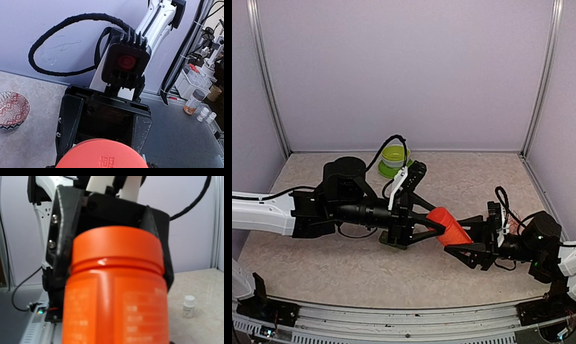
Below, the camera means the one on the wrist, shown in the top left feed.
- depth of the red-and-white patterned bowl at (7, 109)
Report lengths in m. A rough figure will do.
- 0.41 meters or so.
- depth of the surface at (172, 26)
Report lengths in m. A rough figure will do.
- 0.41 meters or so.
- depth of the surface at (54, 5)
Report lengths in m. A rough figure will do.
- 0.53 meters or so.
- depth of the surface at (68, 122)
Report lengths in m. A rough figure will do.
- 0.15 meters or so.
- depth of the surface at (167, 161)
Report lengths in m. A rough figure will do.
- 0.46 meters or so.
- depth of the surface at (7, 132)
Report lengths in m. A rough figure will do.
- 0.37 meters or so.
